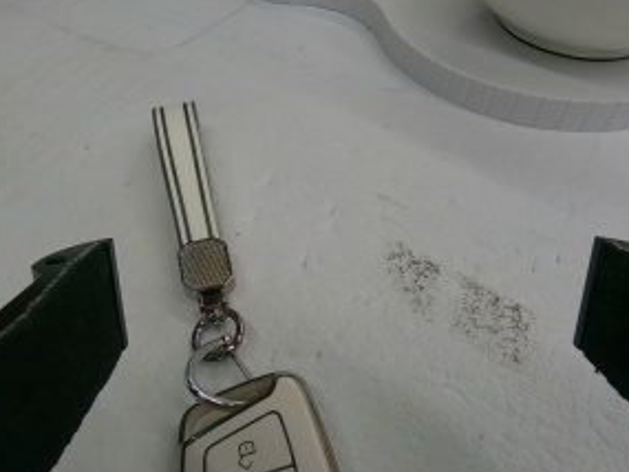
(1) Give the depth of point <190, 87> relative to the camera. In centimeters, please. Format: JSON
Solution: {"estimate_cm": 22.7}
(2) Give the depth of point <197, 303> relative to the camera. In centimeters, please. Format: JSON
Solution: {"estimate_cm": 15.1}
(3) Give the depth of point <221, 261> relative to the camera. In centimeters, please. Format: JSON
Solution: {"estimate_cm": 15.0}
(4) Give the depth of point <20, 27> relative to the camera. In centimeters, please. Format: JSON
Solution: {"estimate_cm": 26.5}
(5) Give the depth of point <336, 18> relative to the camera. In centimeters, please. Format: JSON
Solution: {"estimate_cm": 27.1}
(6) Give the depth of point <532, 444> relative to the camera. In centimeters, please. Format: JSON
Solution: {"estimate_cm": 12.6}
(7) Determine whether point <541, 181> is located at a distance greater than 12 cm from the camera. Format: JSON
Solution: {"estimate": true}
